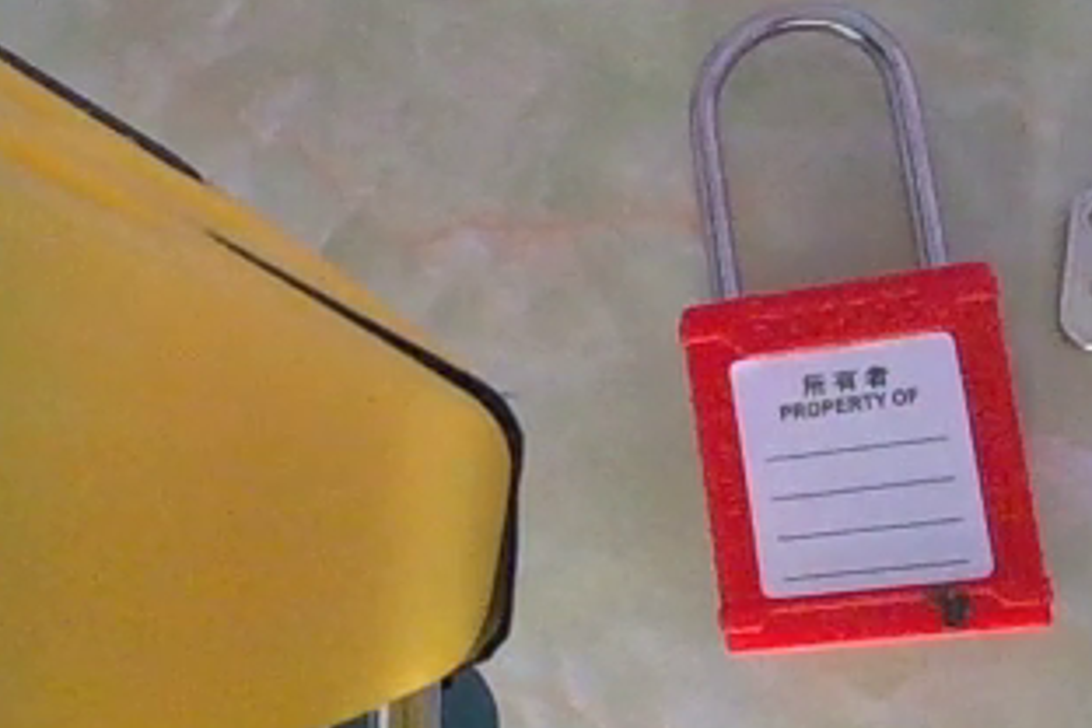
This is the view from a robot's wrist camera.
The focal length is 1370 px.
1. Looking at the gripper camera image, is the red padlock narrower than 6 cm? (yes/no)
yes
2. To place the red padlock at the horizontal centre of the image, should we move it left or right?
left
